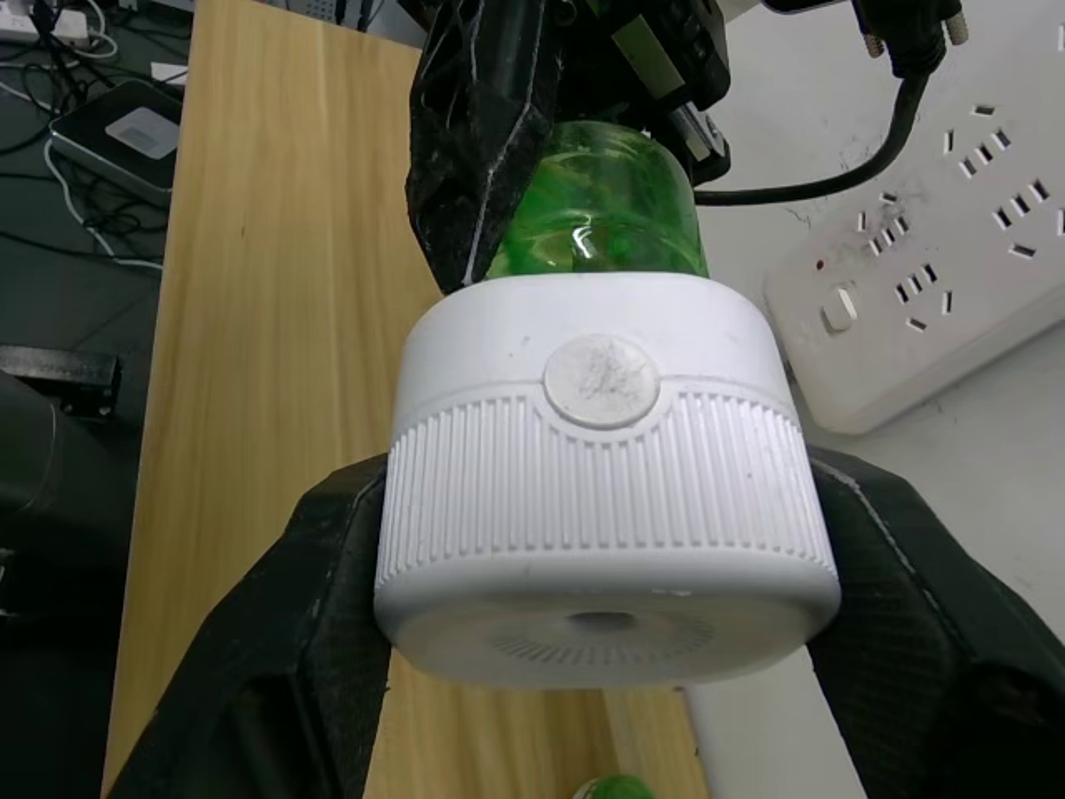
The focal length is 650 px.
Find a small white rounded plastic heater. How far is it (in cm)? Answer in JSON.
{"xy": [604, 520], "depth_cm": 6.3}
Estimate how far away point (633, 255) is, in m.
0.097
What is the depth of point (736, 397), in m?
0.072
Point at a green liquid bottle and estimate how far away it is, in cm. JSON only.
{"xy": [608, 207], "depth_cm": 10.0}
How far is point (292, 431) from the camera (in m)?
0.354
